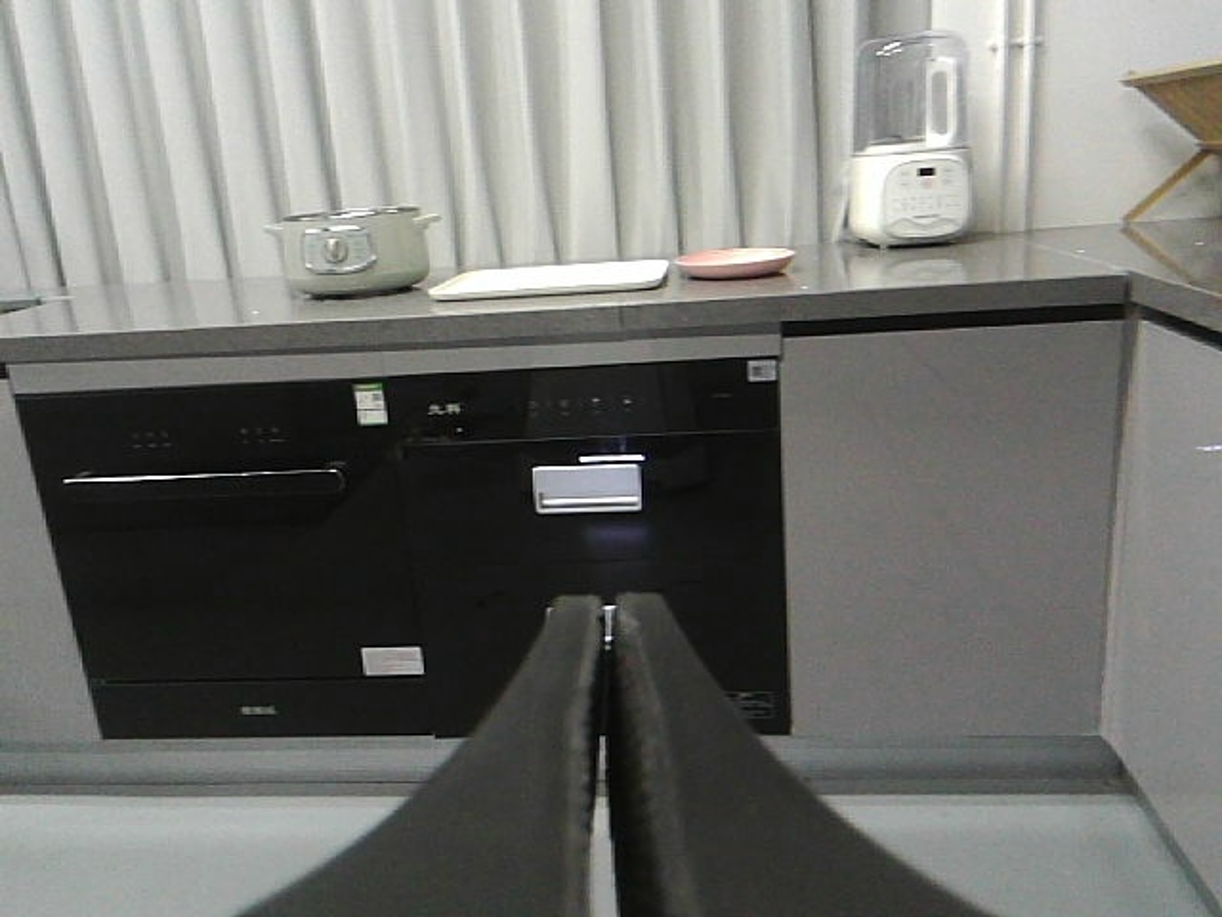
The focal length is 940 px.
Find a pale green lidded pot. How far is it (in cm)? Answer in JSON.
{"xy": [350, 249], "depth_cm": 162.3}
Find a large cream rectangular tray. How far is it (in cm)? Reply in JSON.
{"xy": [550, 279], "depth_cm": 167.0}
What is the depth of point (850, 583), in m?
1.412
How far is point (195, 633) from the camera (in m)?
1.560
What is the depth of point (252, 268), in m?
2.085
